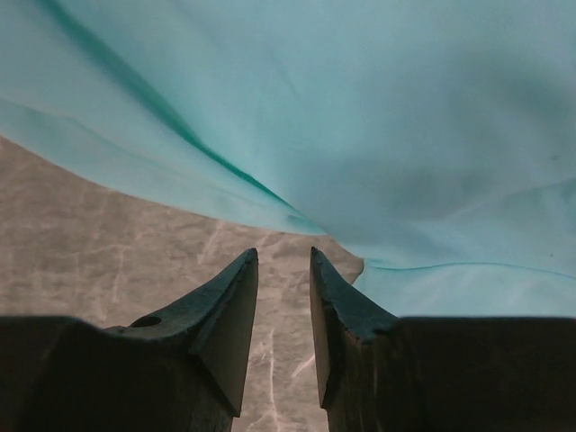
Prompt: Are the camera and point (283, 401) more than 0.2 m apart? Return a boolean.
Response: True

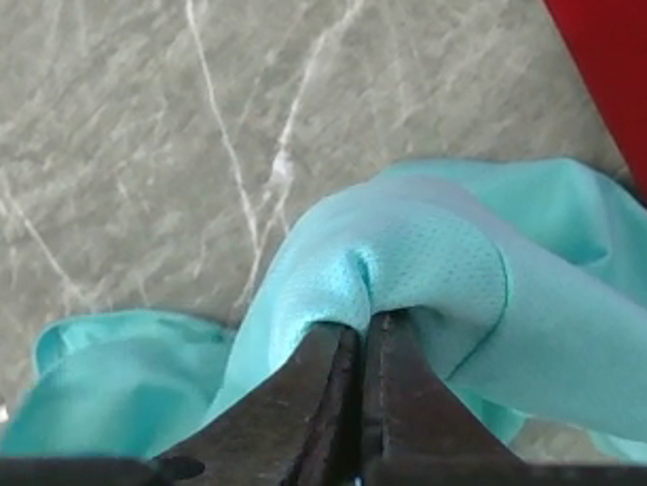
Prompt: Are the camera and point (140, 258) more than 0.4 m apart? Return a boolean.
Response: True

